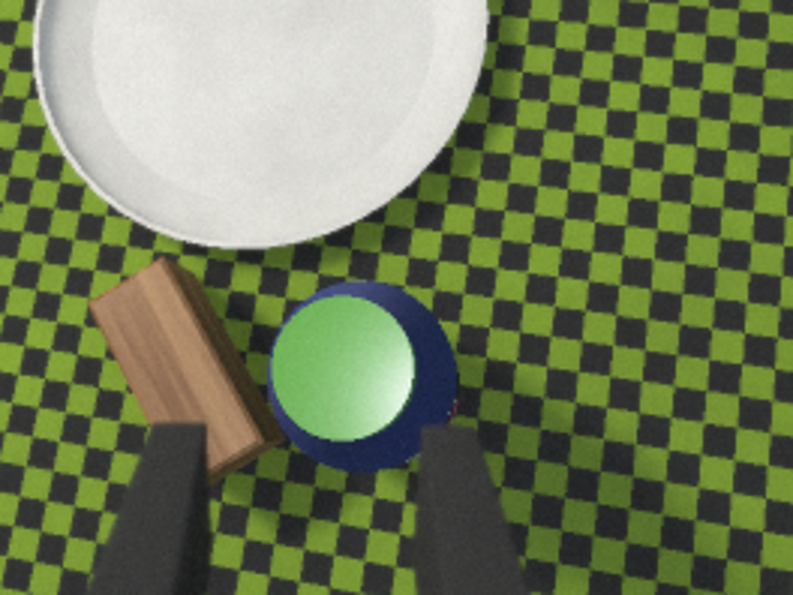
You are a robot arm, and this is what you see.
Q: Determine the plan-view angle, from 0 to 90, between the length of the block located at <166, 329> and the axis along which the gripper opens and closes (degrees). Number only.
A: 59
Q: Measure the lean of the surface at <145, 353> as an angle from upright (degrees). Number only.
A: 90
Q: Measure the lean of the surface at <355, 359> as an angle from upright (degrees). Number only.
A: 90
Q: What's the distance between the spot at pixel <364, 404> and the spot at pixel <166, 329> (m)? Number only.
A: 0.105
